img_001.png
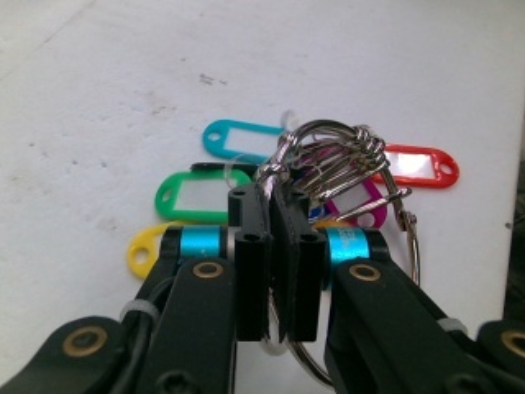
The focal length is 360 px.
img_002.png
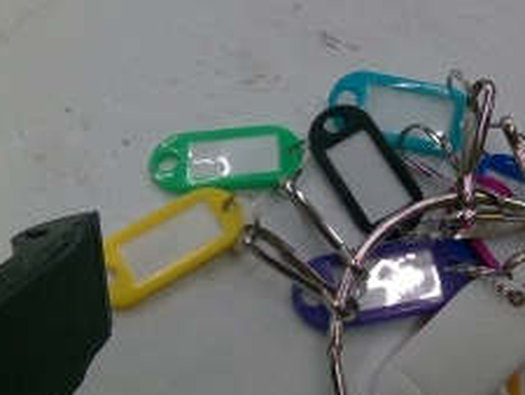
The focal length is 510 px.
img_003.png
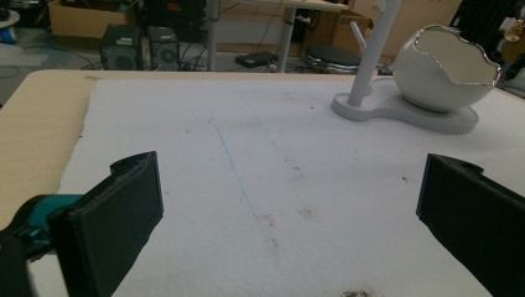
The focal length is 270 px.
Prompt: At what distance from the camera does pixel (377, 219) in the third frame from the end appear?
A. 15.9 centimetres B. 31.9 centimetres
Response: A

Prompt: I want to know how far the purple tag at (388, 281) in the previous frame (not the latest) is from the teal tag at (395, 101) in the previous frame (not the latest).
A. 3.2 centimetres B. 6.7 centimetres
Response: B

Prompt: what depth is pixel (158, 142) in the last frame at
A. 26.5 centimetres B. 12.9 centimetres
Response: A

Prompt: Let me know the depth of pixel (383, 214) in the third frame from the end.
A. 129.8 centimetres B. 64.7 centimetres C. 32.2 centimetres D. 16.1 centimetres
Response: D

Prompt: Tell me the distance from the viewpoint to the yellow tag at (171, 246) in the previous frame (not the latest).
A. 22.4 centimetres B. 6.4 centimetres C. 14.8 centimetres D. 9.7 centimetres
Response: C

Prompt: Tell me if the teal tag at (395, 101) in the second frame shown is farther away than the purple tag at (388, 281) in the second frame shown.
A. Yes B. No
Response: A

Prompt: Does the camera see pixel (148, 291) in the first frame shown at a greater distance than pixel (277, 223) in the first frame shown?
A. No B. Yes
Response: A

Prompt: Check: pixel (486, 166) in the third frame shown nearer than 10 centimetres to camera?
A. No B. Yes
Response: A

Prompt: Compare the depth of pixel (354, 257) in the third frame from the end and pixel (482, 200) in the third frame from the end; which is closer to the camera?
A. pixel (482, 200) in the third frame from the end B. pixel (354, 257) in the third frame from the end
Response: B

